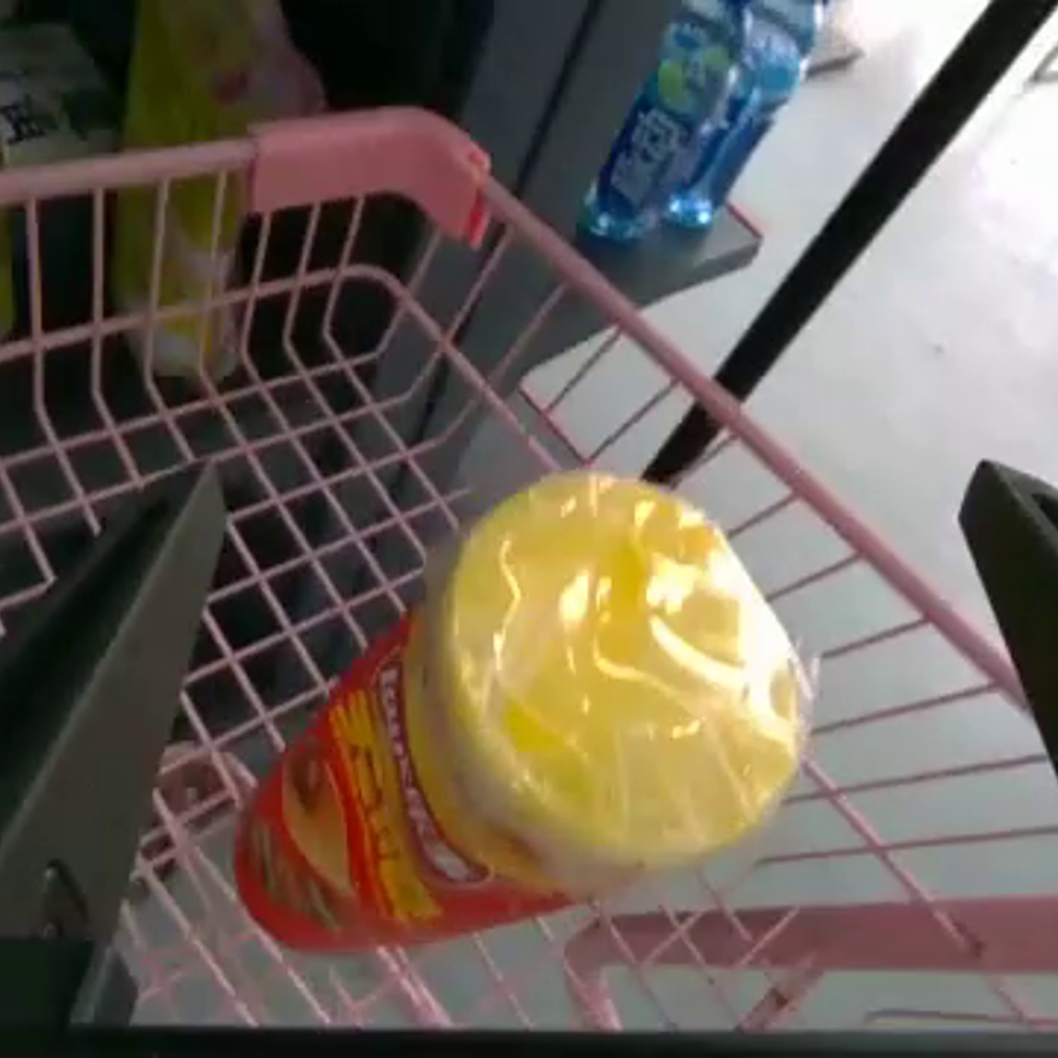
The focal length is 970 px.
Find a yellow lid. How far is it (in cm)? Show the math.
Position in the image: (624, 695)
Edge pixels: (498, 506), (715, 848)
Size in pixels = √((715 - 498)² + (848 - 506)²) = 405 px
Actual size ≈ 6.6 cm
Distance = focal length × actual size / size in pixels = 970 × 6.6 / 405 = 15.8 cm
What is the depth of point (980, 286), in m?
2.04
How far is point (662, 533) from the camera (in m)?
0.17
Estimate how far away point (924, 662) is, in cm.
138.0
